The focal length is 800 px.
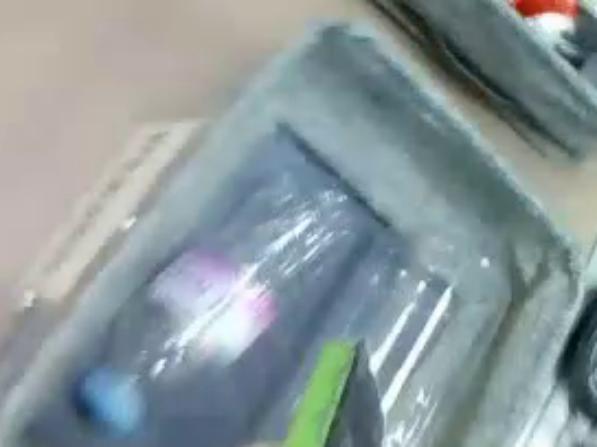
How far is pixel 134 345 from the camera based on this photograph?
41.6 centimetres

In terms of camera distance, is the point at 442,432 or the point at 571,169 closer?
the point at 442,432

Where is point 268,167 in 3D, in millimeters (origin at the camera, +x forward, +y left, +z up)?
(456, 17, 32)

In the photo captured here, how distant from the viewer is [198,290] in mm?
432

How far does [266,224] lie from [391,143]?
0.087m

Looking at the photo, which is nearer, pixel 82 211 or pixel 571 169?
pixel 82 211

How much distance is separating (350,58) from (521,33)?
0.104 m

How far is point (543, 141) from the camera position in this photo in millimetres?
525

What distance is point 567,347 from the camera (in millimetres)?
697

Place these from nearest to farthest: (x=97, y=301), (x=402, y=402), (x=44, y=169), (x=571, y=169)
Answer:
(x=97, y=301) < (x=44, y=169) < (x=402, y=402) < (x=571, y=169)

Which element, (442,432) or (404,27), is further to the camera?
(404,27)

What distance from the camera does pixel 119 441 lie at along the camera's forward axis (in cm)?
40.5

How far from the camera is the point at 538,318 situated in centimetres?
44.3

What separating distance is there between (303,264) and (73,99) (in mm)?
159

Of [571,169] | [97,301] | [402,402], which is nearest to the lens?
[97,301]

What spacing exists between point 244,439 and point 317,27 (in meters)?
0.223

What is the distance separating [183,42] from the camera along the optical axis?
45.1 cm

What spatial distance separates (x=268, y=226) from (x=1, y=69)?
0.569 ft

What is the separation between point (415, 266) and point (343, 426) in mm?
363

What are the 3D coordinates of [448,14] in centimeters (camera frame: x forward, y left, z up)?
(46.3, -8.9, 12.7)

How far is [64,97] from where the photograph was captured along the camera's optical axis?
42.2cm

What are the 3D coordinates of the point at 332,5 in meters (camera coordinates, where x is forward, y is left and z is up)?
(0.491, -0.020, 0.138)

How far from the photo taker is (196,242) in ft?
1.428
